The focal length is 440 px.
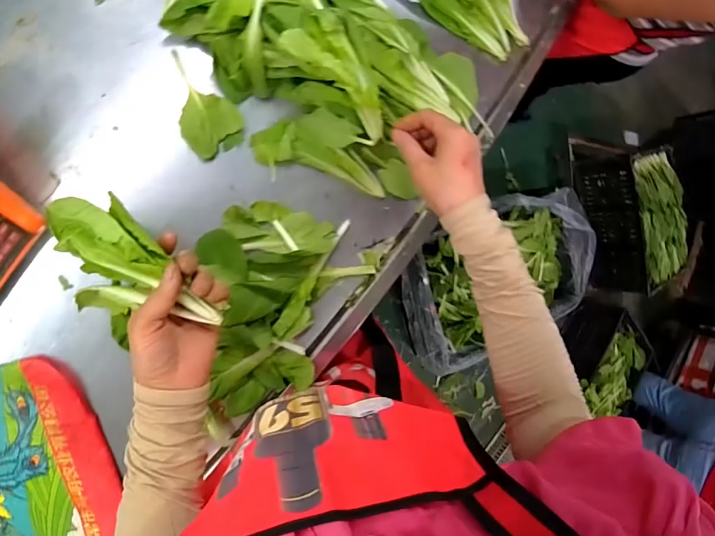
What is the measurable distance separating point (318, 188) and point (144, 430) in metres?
0.324

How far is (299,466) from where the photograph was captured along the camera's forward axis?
0.253 metres

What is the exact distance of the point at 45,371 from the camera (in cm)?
38.9

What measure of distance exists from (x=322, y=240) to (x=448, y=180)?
169 millimetres

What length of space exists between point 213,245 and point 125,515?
29.2 centimetres

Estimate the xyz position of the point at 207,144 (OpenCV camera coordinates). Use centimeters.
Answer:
(-16.0, -13.6, 44.5)

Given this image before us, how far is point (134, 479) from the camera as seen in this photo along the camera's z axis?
292 millimetres

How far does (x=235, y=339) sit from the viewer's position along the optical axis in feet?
1.429

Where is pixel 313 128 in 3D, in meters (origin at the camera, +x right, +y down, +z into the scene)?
(-0.044, -0.151, 0.458)

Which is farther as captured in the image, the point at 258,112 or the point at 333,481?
the point at 258,112

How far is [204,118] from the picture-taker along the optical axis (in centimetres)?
43.5

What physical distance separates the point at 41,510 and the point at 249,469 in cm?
39.1

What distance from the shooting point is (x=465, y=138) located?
382 mm

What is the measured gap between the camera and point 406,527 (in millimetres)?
210

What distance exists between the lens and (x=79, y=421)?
0.406 metres

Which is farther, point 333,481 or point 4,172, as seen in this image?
point 4,172

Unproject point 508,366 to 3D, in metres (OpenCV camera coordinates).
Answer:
(0.143, 0.089, 0.387)

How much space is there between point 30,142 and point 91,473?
1.346ft

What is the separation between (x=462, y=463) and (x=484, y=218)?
21.2 centimetres

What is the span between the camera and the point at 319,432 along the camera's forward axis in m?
0.288
